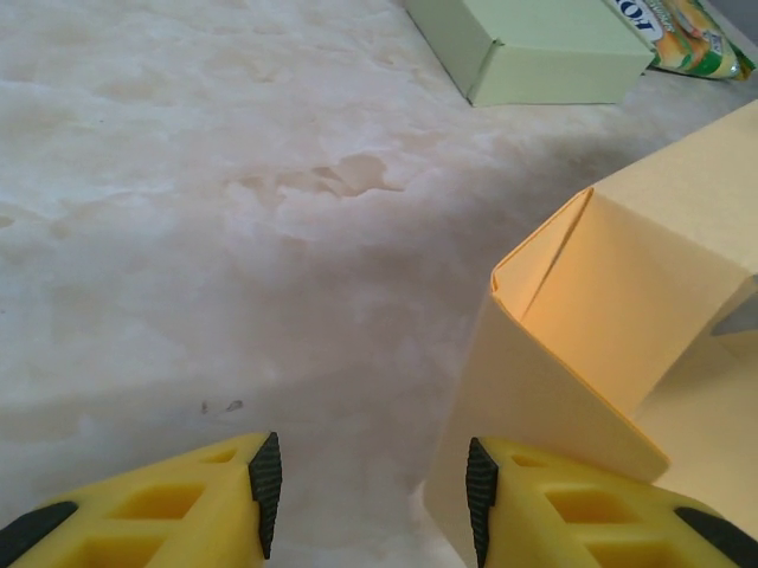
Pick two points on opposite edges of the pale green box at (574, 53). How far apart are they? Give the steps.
Actual span ≈ 15.7 cm
Endpoints: (435, 53), (653, 53)
Span in the image = 653 - 435 = 218 px
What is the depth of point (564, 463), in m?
0.077
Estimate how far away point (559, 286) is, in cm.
12.2
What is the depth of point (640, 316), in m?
0.109
